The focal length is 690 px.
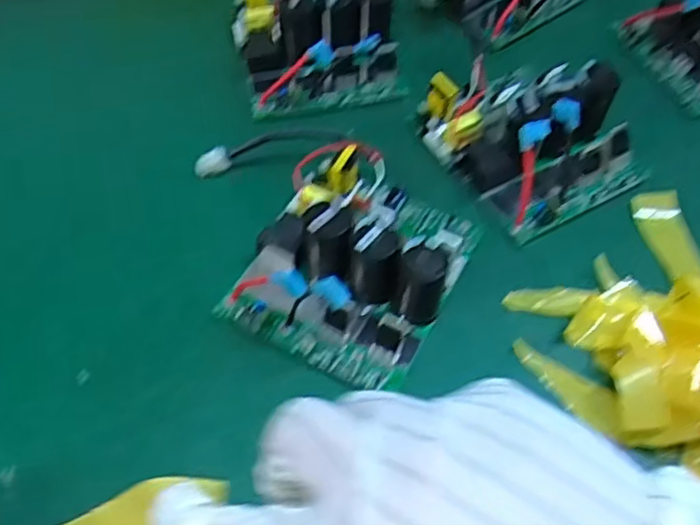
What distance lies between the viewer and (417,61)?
567 millimetres

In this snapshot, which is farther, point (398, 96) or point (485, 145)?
point (398, 96)

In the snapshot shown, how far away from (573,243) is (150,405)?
28.7 centimetres

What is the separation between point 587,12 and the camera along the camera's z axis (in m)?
0.602

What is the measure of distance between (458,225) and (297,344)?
5.46 inches

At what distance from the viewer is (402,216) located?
46.9 cm

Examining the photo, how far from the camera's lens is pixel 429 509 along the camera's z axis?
15.9 centimetres

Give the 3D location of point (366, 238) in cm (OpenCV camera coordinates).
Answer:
(0.9, -1.3, 39.1)

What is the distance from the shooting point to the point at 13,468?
14.39 inches

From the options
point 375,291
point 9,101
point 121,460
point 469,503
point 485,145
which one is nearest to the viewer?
point 469,503

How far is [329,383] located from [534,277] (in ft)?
0.494

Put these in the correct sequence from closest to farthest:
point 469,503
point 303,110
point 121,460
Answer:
point 469,503, point 121,460, point 303,110

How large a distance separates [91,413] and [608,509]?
303 millimetres

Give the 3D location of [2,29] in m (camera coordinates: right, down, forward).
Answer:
(-0.305, -0.204, 0.605)

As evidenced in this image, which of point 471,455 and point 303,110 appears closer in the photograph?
point 471,455

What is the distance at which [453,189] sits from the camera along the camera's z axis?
1.575 feet

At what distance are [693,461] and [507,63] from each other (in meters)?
0.360

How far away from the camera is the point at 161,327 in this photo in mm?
419

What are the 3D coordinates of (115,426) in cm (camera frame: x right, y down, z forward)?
(-12.9, 9.0, 37.9)

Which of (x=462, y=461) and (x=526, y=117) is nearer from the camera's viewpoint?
(x=462, y=461)

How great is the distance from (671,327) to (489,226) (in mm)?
140

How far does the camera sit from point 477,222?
46.5 cm

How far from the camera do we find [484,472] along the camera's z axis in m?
0.167
